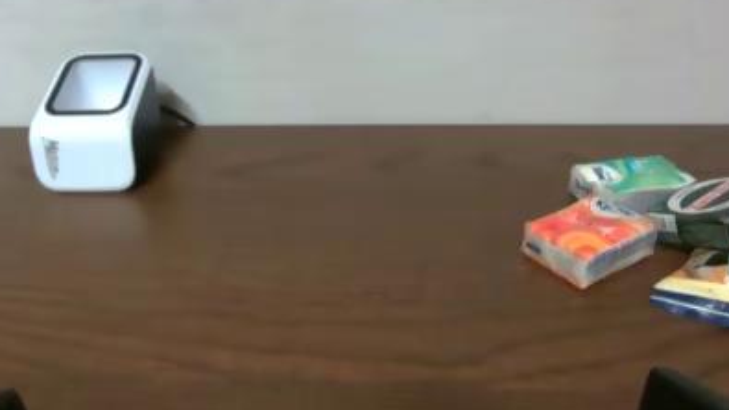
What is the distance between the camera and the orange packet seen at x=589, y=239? Roughly 39.0 cm.
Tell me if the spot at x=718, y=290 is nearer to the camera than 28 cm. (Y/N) N.
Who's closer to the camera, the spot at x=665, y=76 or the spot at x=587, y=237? The spot at x=587, y=237.
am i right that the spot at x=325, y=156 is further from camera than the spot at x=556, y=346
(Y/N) Y.
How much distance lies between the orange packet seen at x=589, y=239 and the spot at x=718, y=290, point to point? Roughly 7.5 cm.
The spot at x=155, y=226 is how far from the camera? Roughly 45.6 cm.
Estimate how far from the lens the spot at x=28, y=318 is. Roughly 36.1 cm.
